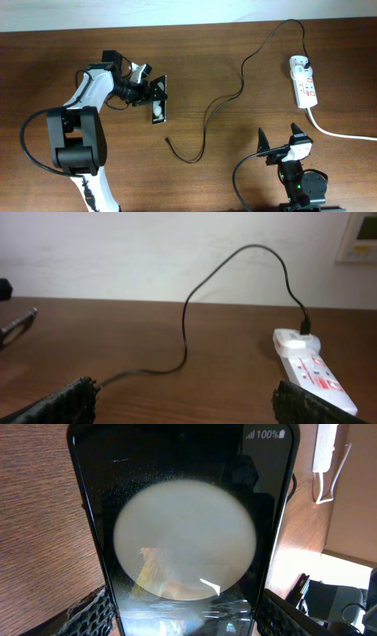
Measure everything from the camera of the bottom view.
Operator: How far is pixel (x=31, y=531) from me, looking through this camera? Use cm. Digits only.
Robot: 10.0
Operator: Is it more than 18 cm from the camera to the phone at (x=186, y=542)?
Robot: no
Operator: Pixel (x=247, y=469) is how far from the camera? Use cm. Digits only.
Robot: 6.5
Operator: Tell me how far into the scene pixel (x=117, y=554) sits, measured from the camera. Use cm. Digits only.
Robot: 7.9
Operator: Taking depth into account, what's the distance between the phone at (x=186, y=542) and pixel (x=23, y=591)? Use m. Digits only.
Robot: 0.097
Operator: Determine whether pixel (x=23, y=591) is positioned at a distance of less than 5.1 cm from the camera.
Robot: no
